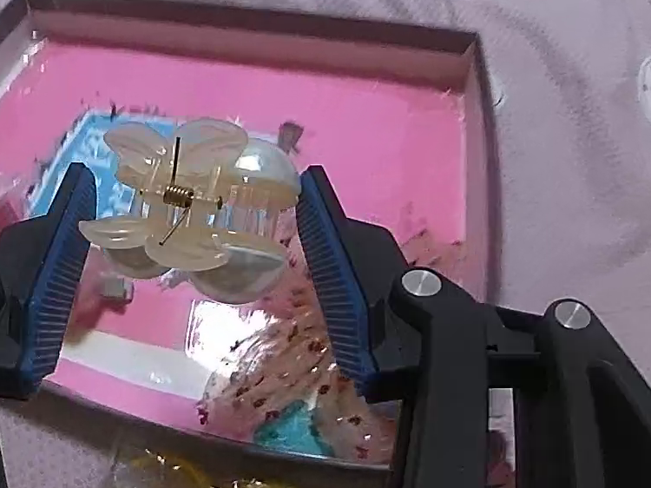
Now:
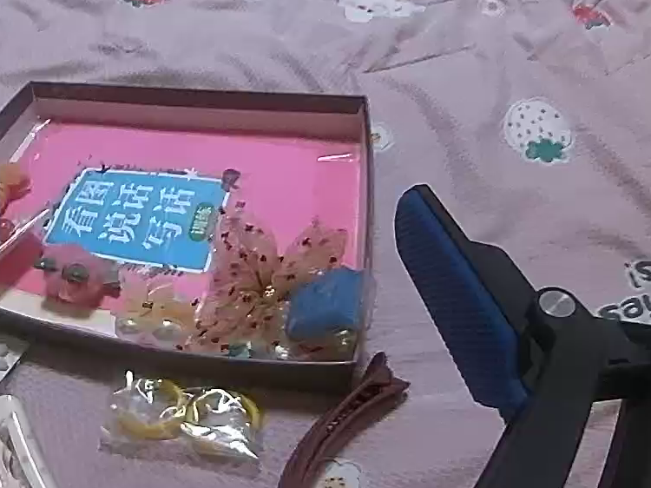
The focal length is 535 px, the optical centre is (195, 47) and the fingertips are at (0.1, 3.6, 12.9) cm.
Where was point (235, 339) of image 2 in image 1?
[289, 401]
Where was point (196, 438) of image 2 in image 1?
out of view
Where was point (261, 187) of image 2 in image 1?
[332, 150]
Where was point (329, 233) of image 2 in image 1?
[424, 229]
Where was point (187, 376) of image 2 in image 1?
[217, 456]
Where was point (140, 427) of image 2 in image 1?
out of view
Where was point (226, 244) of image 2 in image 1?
[287, 255]
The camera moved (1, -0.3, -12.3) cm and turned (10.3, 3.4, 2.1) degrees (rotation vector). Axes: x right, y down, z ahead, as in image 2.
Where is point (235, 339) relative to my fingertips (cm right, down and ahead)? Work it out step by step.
Same point in image 1: (289, 401)
Lens distortion: too large to triangulate
Depth ≈ 25.8 cm
Right of the camera ≈ 2.2 cm
Down from the camera ≈ 15.8 cm
From the fingertips = (right, down, depth) - fingertips = (2.2, 15.8, 25.8) - (0.1, 3.6, 12.9) = (2.1, 12.2, 12.9) cm
Between the fingers? no
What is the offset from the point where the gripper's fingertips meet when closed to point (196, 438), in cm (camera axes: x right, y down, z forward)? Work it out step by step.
Same point in image 1: out of view, so can't triangulate
Depth ≈ 21.0 cm
Right of the camera ≈ 0.0 cm
Down from the camera ≈ 19.2 cm
From the fingertips = (right, down, depth) - fingertips = (0.0, 19.2, 21.0) - (0.1, 3.6, 12.9) = (-0.1, 15.6, 8.1) cm
Between the fingers? no
